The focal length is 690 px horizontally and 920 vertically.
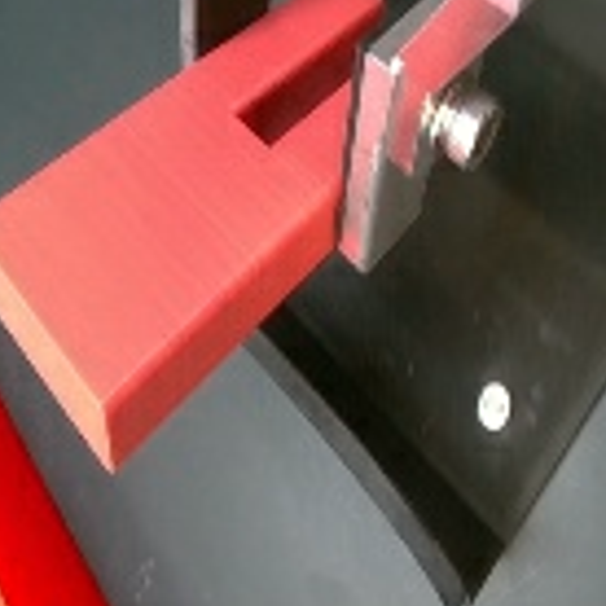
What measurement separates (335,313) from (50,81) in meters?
0.17

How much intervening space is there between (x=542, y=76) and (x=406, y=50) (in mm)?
107

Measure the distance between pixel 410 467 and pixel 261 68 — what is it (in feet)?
0.35

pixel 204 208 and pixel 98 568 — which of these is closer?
pixel 204 208

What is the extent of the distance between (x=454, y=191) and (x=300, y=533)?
0.359 ft

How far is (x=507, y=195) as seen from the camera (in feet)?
0.77

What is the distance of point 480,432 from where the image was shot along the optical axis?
231 millimetres

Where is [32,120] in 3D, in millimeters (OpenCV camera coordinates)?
(-133, -67, 328)

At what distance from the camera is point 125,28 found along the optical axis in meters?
0.31

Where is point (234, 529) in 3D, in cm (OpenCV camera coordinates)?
(-2.7, 6.6, 27.0)

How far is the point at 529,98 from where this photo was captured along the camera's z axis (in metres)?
0.21

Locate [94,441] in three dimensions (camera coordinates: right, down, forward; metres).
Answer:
(-0.036, 0.018, 0.116)

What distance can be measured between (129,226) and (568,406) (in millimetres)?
154

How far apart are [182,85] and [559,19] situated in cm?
15.0

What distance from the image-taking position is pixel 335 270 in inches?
10.03

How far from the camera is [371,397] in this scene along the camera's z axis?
245 millimetres

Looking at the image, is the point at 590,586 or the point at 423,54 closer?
the point at 423,54

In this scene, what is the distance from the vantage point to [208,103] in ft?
0.48

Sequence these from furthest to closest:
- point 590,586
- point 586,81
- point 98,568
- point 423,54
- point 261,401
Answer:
point 98,568, point 261,401, point 590,586, point 586,81, point 423,54

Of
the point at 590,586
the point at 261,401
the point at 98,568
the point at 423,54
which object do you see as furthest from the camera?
the point at 98,568

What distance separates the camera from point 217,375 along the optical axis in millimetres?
278

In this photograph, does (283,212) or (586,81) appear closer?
(283,212)

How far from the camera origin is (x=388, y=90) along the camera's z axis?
0.12m
